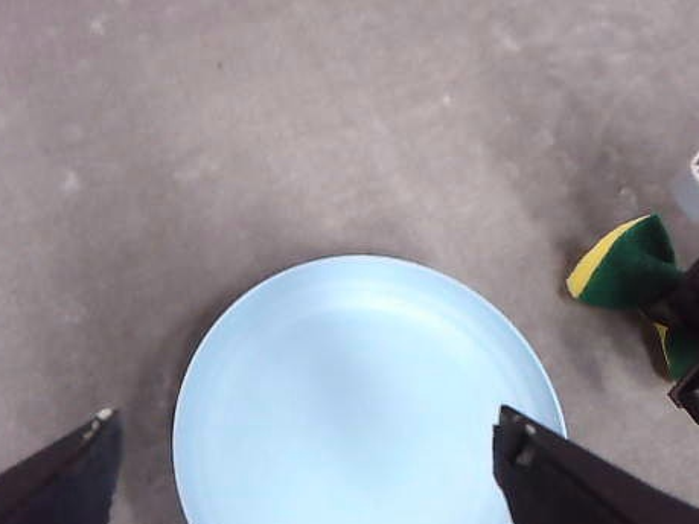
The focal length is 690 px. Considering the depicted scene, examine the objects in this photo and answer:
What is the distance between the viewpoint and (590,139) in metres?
0.50

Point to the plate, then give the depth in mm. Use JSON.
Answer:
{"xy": [366, 451], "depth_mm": 371}

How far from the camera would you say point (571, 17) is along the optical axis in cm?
54.8

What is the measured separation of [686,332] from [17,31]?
1.526ft

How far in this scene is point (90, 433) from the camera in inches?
4.48

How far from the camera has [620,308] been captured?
43.5 centimetres

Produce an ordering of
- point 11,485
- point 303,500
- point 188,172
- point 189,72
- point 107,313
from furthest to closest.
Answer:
point 189,72
point 188,172
point 107,313
point 303,500
point 11,485

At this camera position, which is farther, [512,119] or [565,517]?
[512,119]

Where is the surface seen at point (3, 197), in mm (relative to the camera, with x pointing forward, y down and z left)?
(417, -40, 212)

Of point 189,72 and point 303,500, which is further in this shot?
point 189,72

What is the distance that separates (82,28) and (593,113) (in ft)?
1.19

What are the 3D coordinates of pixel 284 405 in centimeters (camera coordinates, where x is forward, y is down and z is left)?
(37.6, 7.9, 3.6)

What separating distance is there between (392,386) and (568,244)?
155mm

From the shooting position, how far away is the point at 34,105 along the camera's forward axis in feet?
1.48

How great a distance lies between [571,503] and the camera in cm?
10.1

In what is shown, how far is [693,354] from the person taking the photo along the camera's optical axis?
14.97 inches

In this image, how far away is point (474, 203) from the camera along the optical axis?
1.504ft

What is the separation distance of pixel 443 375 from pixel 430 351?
0.02 m
